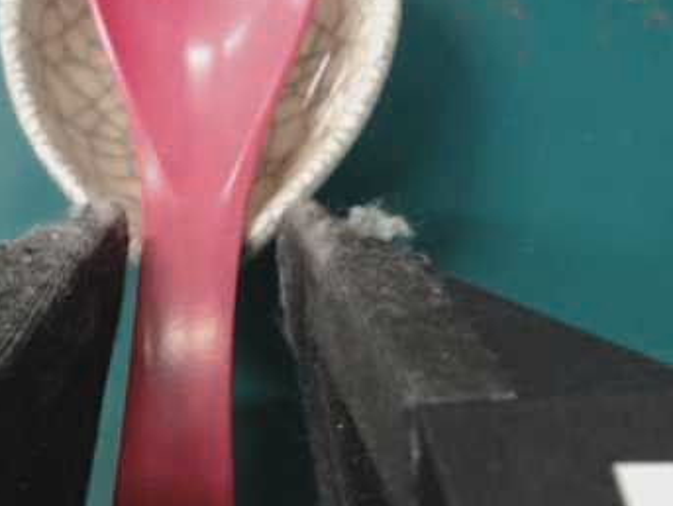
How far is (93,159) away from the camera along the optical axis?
18.6 centimetres

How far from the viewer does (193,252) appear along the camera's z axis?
178 millimetres

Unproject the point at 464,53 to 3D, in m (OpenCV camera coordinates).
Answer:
(0.022, -0.035, 0.225)

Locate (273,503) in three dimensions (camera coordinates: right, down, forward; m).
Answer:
(-0.009, 0.034, 0.176)

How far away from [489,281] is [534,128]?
3.3cm

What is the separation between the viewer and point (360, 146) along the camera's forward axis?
0.696ft

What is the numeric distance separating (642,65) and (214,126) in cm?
8.3

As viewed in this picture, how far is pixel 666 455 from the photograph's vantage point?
90 mm

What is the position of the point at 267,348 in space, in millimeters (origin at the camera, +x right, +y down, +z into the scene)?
(-10, 14, 190)

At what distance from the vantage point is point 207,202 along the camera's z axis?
18.1 centimetres

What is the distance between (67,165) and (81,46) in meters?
0.030

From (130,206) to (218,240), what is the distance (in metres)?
0.017

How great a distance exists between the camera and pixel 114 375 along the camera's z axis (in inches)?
7.39

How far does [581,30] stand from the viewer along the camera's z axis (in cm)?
23.0

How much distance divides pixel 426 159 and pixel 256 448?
0.059 meters

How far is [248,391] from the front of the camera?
0.186 metres

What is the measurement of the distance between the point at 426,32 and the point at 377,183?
35 mm

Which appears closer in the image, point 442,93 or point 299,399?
point 299,399

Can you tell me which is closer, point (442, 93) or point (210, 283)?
point (210, 283)

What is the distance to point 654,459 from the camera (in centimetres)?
8.9

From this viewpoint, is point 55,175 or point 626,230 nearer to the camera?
point 55,175
